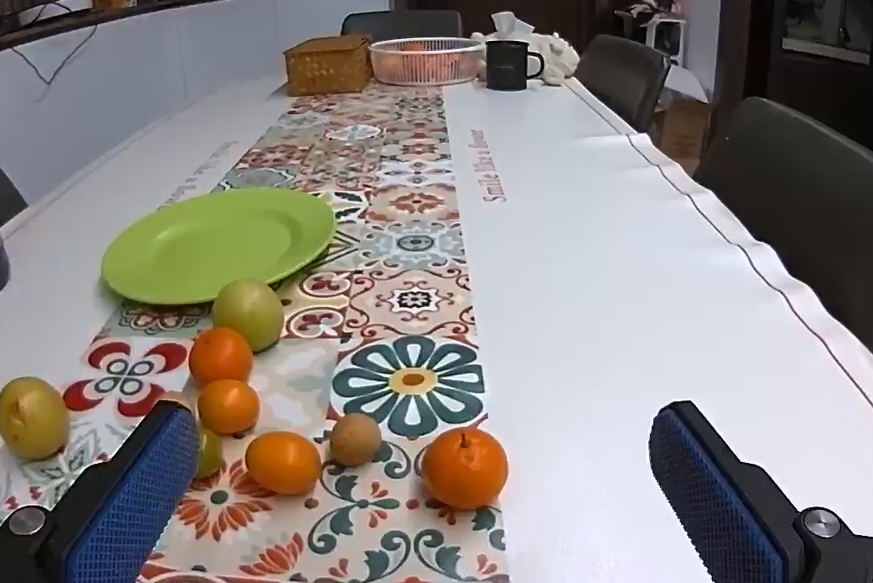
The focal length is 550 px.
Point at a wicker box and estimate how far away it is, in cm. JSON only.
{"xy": [320, 63], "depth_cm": 106.4}
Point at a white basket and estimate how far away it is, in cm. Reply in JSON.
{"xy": [404, 60], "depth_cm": 110.6}
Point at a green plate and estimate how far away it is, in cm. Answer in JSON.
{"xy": [182, 252], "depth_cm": 47.7}
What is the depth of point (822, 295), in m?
0.404
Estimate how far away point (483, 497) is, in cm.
23.2
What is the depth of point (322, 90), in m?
1.089
